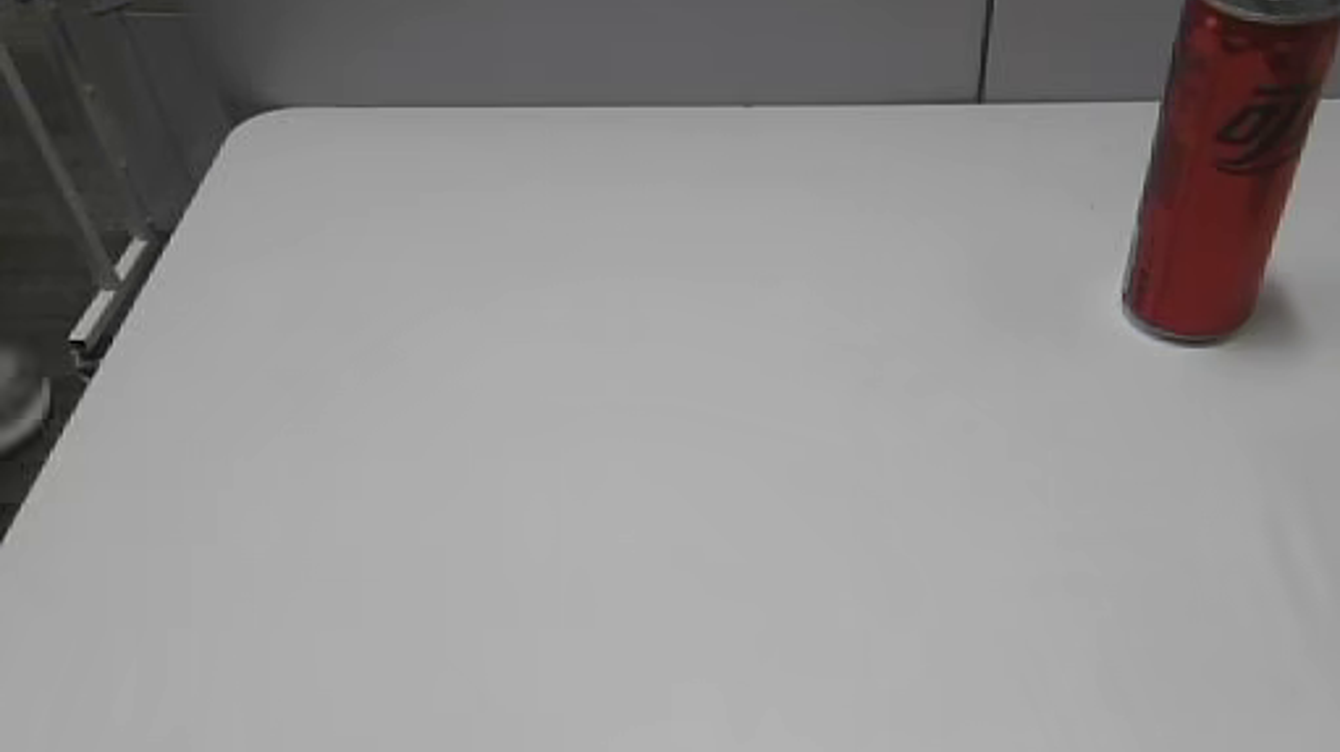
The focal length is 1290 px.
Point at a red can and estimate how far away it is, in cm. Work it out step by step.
Location: (1262, 17)
Edge pixels: (1158, 129), (1295, 165)
Apparent span = √((1295 − 1158)² + (165 − 129)²) = 142 px
True span ≈ 5.4 cm
Depth = focal length × true span ÷ apparent span = 1290 × 5.4 ÷ 142 = 49.1 cm
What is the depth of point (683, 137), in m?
0.67
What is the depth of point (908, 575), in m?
0.47
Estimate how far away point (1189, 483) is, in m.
0.49
